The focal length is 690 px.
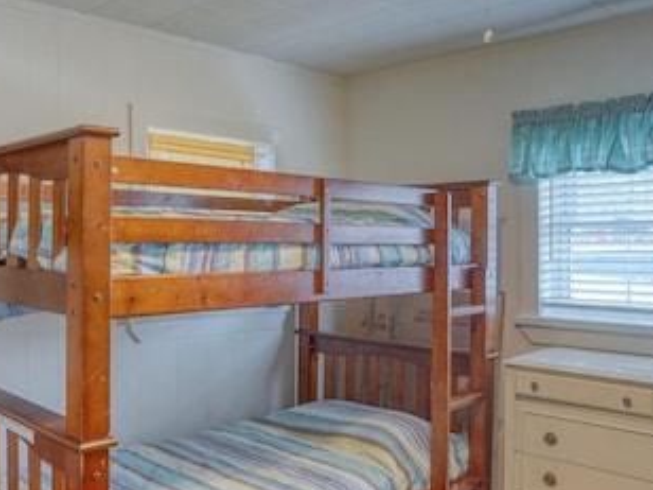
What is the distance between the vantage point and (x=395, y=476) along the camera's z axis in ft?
9.05

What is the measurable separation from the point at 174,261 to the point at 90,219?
0.32m

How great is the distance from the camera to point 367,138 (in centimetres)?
424

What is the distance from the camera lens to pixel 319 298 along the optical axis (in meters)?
2.28

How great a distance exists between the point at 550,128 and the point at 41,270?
2.56 metres

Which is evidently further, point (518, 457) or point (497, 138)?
point (497, 138)

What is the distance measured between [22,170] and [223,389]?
2.00m

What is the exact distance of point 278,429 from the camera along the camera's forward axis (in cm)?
315

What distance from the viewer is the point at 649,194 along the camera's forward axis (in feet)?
11.0

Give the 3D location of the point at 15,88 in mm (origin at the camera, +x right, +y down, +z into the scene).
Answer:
(-1304, -661, 2698)

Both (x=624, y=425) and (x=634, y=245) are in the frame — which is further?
(x=634, y=245)

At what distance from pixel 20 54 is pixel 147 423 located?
1776mm

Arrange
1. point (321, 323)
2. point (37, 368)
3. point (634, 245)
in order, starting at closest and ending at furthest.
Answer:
point (37, 368), point (634, 245), point (321, 323)

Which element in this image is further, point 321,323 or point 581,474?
point 321,323

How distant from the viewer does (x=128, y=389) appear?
10.2 feet

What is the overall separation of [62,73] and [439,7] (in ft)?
5.46

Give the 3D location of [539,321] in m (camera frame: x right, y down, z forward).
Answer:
(0.99, 0.37, 3.52)

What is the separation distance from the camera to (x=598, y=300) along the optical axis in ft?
11.4

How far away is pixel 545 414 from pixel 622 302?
2.43 feet

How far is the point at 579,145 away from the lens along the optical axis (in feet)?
11.1

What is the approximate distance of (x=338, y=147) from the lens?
430 centimetres

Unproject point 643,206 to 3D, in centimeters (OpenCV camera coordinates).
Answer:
(138, -17, 336)

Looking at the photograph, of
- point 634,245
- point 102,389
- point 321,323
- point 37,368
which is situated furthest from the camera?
point 321,323
